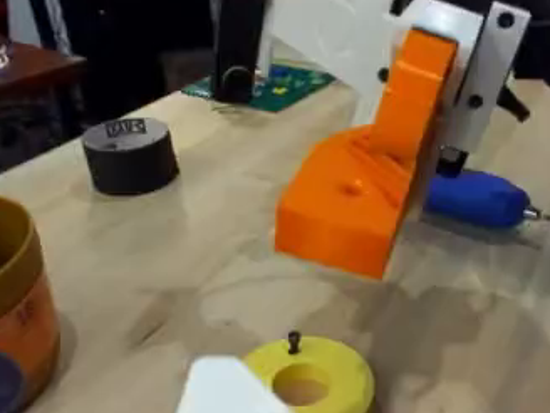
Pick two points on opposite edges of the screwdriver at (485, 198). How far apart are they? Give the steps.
True size ≈ 4.5 cm
Edge pixels: (478, 225), (492, 175)
Size in the image = √((492 - 478)² + (225 - 175)²) = 52 px
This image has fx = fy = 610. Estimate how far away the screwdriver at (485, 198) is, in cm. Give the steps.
Distance = focal length · true size / size in the image = 610 · 4.5 / 52 = 52.8 cm
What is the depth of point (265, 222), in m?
0.566
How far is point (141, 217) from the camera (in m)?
0.573
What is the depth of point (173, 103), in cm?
81.8
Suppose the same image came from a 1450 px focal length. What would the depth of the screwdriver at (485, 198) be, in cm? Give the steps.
Distance = focal length · true size / size in the image = 1450 · 4.5 / 52 = 125.5 cm
